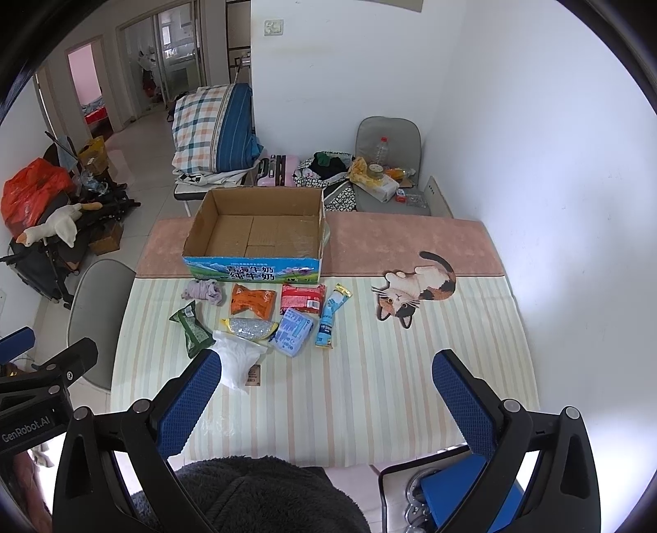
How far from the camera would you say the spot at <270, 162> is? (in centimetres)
128.0
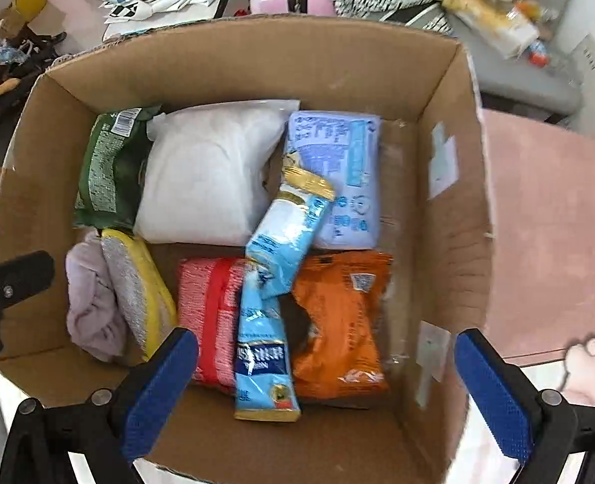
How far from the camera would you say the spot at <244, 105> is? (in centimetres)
21.6
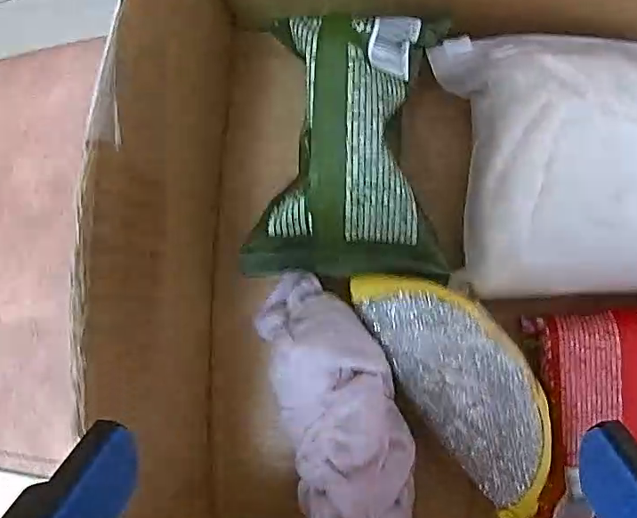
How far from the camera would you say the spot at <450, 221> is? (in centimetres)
23.4
